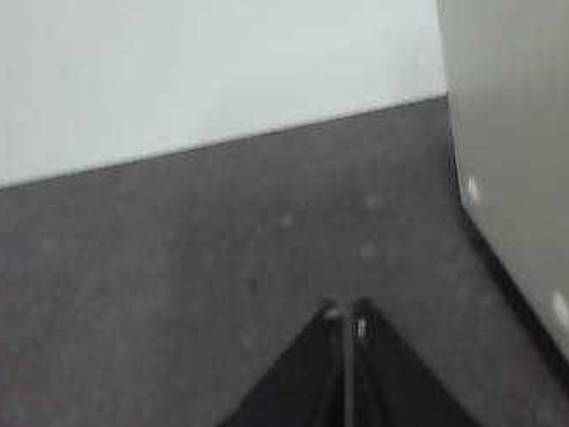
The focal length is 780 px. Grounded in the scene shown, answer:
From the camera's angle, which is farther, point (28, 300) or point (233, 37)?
point (233, 37)

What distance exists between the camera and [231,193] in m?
0.642

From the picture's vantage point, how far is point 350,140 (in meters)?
0.695

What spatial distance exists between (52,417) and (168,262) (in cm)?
15.3

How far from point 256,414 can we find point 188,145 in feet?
2.254

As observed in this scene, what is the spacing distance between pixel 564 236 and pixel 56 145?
0.563m

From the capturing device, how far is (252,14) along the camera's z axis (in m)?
0.708

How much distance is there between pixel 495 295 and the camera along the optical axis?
441 millimetres

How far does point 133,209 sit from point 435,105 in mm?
292

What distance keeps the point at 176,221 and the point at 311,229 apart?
11.6cm

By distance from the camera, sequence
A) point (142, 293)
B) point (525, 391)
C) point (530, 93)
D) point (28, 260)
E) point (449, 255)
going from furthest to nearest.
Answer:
point (28, 260) > point (142, 293) > point (449, 255) > point (525, 391) > point (530, 93)

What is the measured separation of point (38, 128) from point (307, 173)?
26.7cm

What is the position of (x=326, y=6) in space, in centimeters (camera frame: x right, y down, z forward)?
(3.8, -19.2, 71.0)

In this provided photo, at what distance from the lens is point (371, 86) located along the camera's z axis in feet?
2.467

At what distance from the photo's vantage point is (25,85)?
723 millimetres

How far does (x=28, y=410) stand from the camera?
1.438 ft

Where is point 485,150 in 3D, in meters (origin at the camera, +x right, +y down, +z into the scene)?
(0.102, -0.032, 0.390)

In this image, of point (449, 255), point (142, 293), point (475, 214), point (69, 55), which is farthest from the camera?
point (69, 55)

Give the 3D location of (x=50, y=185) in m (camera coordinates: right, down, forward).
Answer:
(-0.214, -0.027, 0.745)

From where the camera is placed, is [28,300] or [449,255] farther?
[28,300]

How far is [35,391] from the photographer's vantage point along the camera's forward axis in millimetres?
454

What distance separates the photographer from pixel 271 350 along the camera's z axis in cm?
44.1

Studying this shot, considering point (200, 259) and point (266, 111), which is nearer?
point (200, 259)
